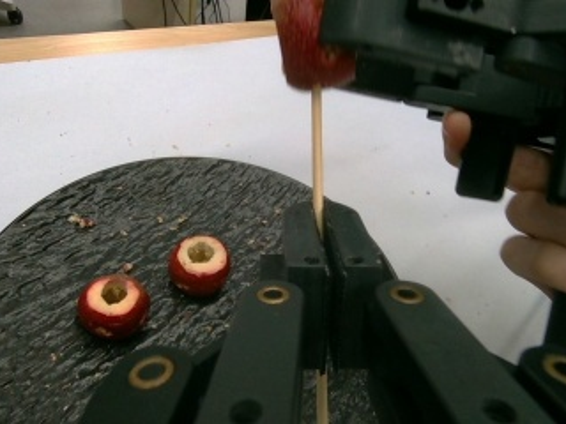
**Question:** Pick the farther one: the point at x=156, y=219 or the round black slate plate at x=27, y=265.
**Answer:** point at x=156, y=219

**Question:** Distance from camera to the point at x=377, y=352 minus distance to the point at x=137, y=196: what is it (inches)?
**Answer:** -6.0

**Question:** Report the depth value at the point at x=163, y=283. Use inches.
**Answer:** 7.7

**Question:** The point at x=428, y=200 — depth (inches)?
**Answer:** 12.4

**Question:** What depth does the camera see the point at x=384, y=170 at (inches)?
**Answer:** 13.1

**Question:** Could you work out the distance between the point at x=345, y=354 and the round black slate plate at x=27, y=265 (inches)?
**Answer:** 6.5

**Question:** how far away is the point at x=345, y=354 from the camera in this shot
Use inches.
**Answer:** 3.1

